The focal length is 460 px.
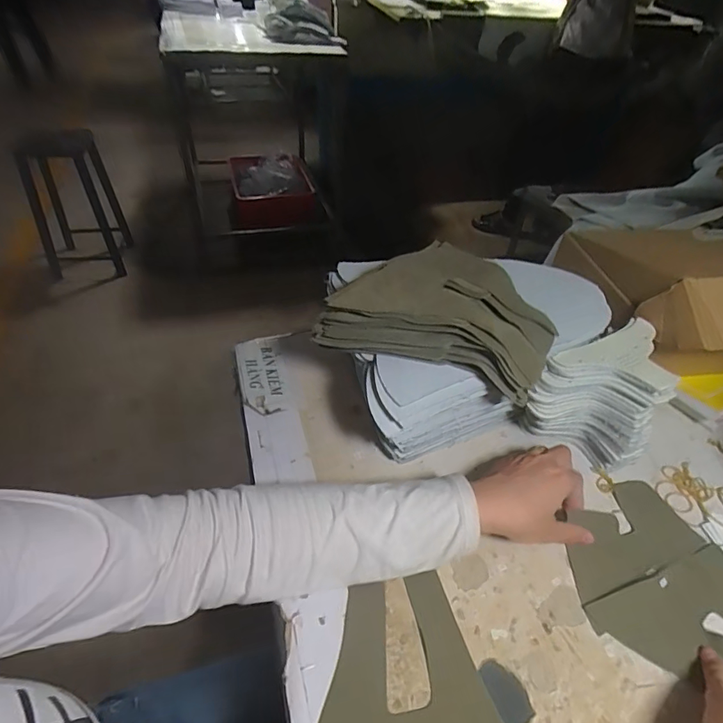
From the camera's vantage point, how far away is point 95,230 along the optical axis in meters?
2.247

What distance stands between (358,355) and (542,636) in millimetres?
270

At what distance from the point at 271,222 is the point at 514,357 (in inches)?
98.93

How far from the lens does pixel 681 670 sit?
334mm

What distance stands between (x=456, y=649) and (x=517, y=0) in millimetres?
2391

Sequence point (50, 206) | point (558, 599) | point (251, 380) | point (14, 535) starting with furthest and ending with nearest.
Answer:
point (50, 206) > point (251, 380) > point (558, 599) > point (14, 535)

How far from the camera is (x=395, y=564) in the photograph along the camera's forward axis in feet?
1.160

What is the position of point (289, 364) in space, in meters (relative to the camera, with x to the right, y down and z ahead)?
(-0.087, 0.004, 0.554)

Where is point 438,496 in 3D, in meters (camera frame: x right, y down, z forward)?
(0.060, 0.106, 0.357)

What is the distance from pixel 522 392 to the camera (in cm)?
38.8

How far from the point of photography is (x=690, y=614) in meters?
0.362

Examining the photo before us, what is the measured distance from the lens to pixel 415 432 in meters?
0.404

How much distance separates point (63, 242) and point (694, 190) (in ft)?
8.244

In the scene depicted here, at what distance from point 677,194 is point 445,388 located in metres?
1.308

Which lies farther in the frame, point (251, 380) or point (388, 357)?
point (251, 380)

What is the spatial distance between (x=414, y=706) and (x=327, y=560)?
11.2 centimetres

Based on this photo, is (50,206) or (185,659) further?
(50,206)

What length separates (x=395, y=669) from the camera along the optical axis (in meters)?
0.327

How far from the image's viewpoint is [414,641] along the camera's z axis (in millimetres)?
342

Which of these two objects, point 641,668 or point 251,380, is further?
point 251,380

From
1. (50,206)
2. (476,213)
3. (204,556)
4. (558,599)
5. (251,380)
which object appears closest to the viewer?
(204,556)

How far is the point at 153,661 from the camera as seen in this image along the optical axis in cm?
53.0

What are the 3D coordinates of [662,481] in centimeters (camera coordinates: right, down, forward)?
(30.4, 12.2, 45.7)
